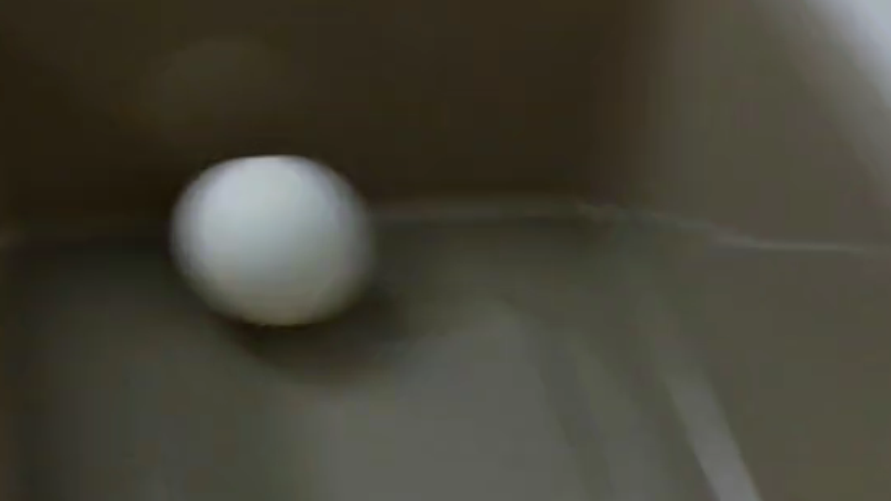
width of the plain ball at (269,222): 48 mm
